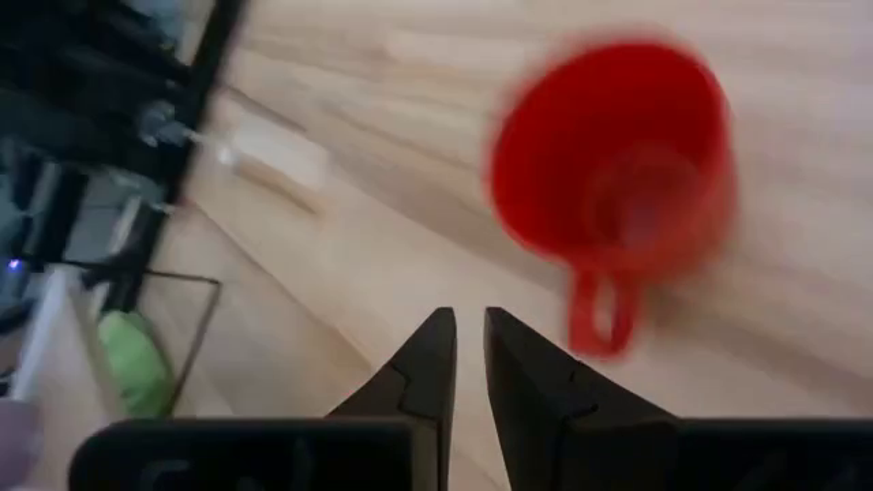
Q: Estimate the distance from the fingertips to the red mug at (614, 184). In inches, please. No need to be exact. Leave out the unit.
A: 6
